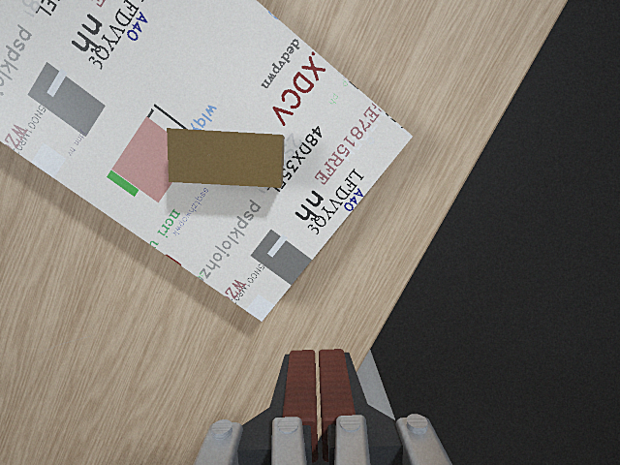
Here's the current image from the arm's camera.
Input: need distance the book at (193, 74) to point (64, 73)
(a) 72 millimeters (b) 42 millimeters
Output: a
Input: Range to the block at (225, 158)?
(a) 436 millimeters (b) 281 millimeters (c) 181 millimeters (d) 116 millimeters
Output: c
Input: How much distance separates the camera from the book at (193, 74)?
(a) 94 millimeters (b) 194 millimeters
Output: b
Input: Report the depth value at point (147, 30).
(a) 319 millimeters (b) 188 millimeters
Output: b
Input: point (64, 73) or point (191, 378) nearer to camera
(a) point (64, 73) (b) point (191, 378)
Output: a
